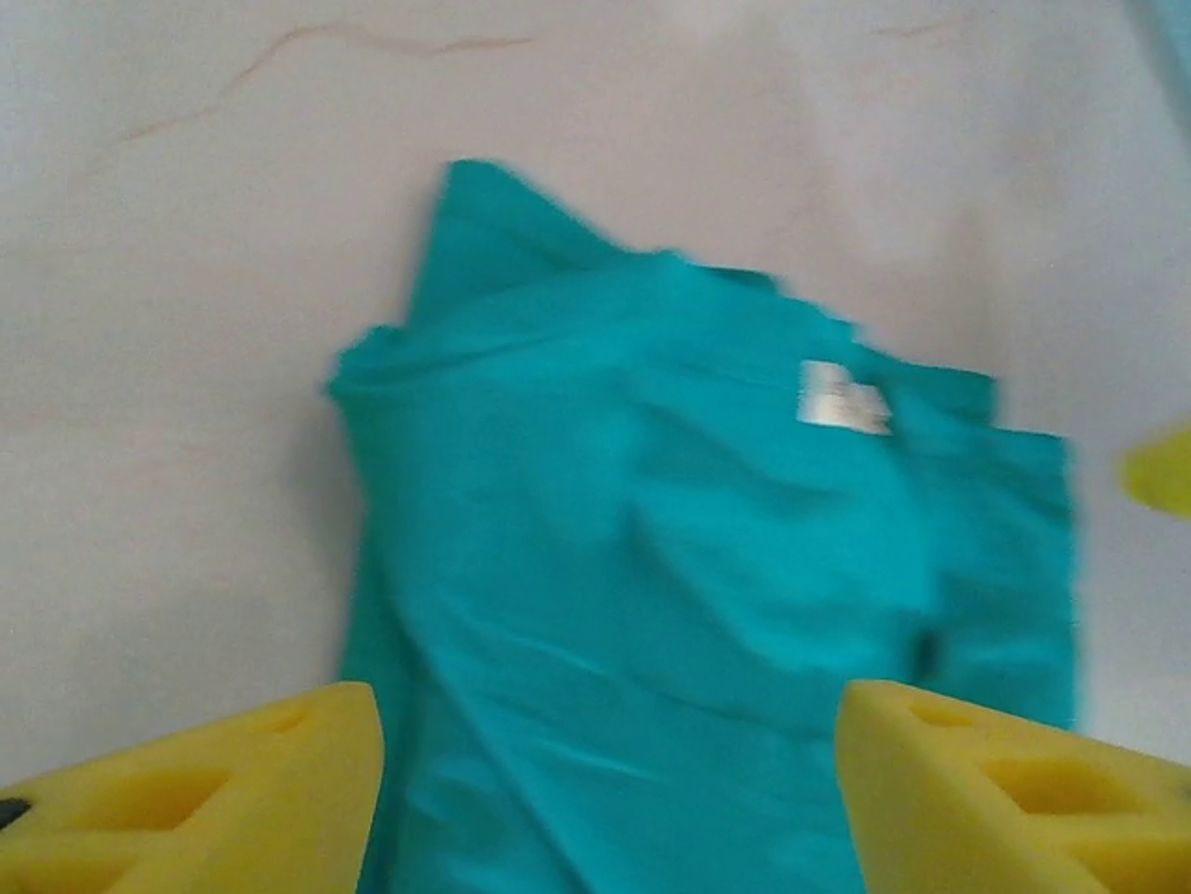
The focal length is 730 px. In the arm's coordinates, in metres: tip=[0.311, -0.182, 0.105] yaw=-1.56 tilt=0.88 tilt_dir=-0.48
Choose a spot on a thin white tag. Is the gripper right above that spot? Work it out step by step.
Thin white tag: at (832, 401)
Where the gripper would land: (443, 703)
Offset right in the picture ≈ 0.101 m
Offset up in the picture ≈ 0.078 m
Picture right, in the arm's axes = (cos(yaw), sin(yaw)) = (cos(-1.56), sin(-1.56)) = (0.011, -1.000)
Picture up, in the arm's axes = (-sin(yaw), cos(yaw)) = (1.000, 0.011)
Move = offset right × picture right + offset up × picture up = 0.101 × (0.011, -1.000) + 0.078 × (1.000, 0.011) = (0.079, -0.100) m
New position = tip + move = (0.311, -0.182) + (0.079, -0.100) = (0.390, -0.282) m
Length of the move = √(0.079² + (-0.100)²) = 0.127 m
Lined up (within 0.02 m)? 0.127 ≥ 0.02, so no
